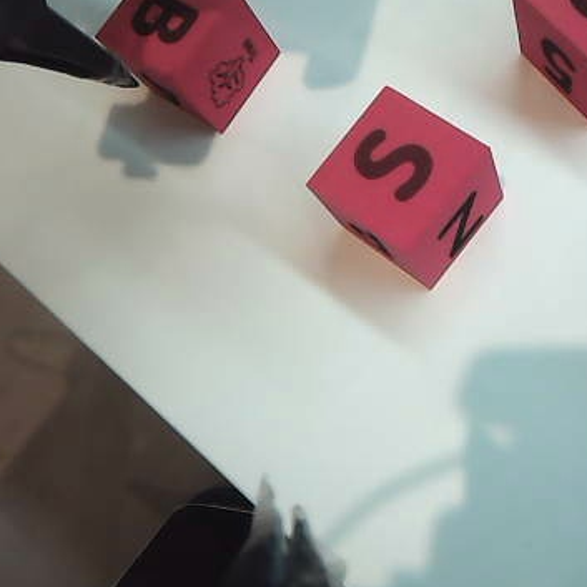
Input: To come at the cube at column 185, row 30 from its side facing away from the gripper, should you approach it from its right or left, in the camera's view?
Output: Left.
Input: After a horizontal flip of this photo, the cube at column 185, row 30 would be on which side of the gripper: left or right?
Output: Right.
